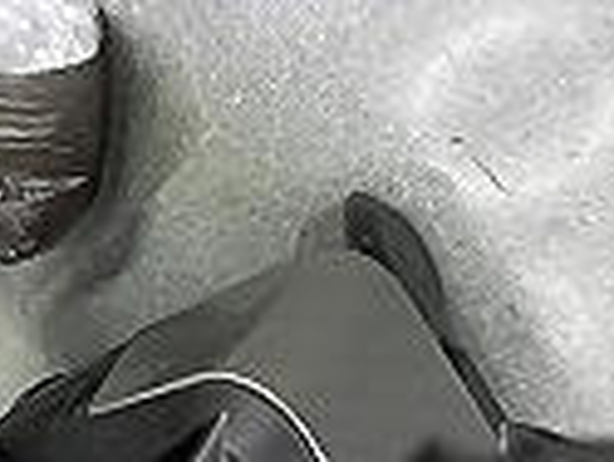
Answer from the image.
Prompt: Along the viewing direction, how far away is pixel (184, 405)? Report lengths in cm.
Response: Approximately 21.3 cm.

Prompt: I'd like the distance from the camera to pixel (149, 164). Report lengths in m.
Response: Approximately 0.530 m.

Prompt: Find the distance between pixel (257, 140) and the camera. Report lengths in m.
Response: Approximately 0.460 m.

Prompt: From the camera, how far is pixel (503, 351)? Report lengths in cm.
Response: Approximately 41.4 cm.

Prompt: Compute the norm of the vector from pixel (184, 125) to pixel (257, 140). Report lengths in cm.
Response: Approximately 9.5 cm.

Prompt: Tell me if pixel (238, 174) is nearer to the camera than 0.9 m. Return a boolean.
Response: True

